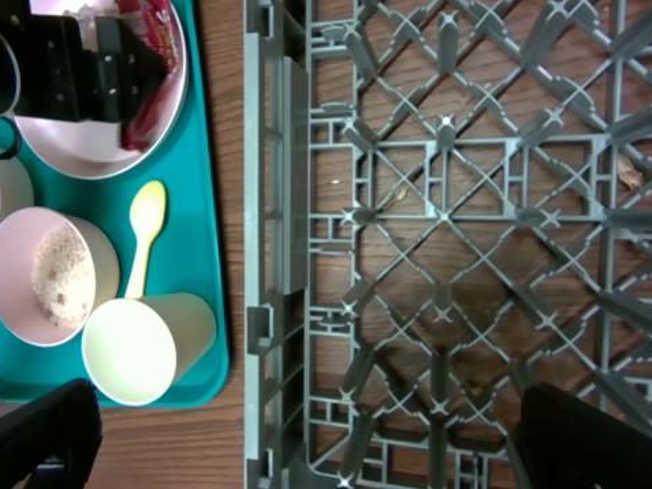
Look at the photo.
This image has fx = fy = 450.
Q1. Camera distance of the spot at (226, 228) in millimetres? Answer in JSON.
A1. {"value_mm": 370}

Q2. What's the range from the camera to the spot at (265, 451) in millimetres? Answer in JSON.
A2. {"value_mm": 284}

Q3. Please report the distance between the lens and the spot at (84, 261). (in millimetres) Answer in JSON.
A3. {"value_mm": 387}

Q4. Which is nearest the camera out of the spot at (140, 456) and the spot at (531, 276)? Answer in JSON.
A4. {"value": "spot at (531, 276)"}

